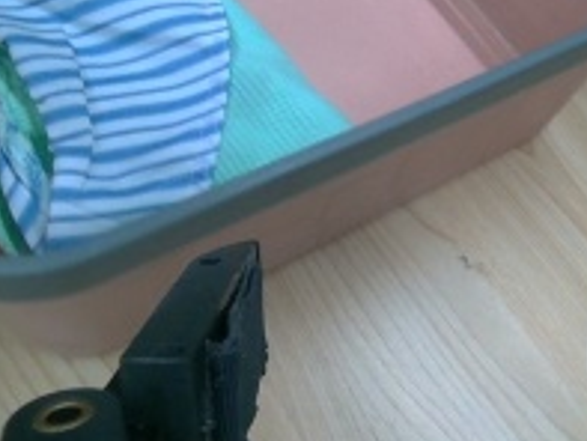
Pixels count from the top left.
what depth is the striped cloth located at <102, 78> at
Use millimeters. 248mm
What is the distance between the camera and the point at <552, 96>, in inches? 9.5in
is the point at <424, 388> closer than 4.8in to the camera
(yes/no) No
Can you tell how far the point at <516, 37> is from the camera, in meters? 0.303m
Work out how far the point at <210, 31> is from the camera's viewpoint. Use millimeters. 258mm
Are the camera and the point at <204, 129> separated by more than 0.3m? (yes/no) No
